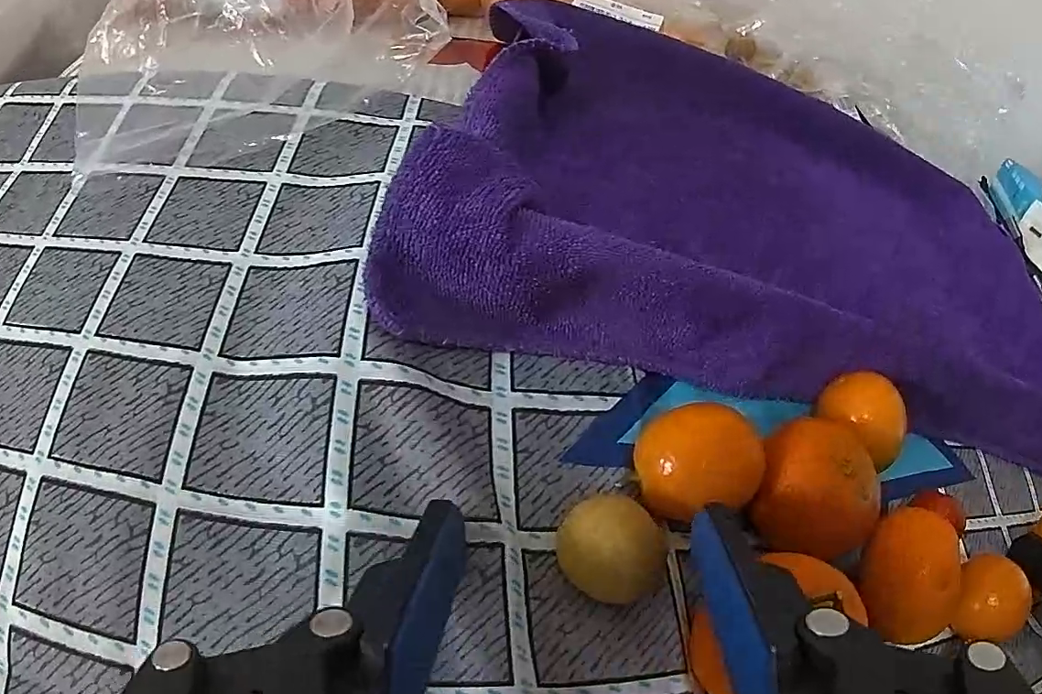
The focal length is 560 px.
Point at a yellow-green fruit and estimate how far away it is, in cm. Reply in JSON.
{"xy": [613, 548], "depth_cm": 11.6}
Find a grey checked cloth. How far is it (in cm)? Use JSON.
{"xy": [130, 377], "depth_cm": 11.3}
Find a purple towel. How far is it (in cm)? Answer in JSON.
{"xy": [679, 212], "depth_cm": 21.8}
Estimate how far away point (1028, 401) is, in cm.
18.6
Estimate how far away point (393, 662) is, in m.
0.069
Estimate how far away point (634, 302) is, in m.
0.149
